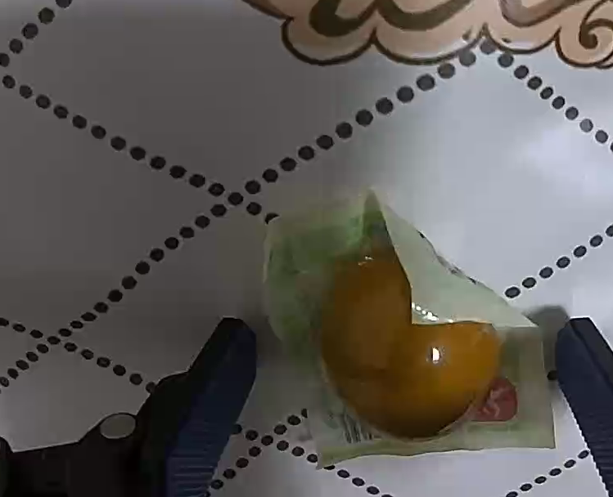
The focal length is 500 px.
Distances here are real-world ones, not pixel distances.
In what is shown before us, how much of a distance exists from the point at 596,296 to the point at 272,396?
0.081 metres

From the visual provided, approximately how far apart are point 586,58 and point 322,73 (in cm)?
5.4

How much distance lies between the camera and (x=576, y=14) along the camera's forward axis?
82mm

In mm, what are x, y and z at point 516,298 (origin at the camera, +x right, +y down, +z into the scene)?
(47, 12, 106)

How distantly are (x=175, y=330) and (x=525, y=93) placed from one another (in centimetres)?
9.0

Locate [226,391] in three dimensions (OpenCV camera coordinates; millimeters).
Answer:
(-17, 29, 99)

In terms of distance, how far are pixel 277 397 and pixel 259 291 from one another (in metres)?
0.029

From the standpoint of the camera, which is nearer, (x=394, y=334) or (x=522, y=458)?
(x=394, y=334)

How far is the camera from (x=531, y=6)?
0.083m

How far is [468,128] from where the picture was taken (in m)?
0.093

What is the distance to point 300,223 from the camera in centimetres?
10.1

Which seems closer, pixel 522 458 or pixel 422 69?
pixel 422 69

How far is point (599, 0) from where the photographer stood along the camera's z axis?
3.17 inches

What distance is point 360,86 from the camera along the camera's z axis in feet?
0.297

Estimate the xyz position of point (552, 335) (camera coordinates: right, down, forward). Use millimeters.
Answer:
(57, 22, 109)

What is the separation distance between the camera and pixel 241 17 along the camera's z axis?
0.280 ft

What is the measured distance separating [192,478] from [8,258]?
64mm

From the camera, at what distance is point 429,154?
0.311 ft

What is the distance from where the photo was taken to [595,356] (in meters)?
0.091
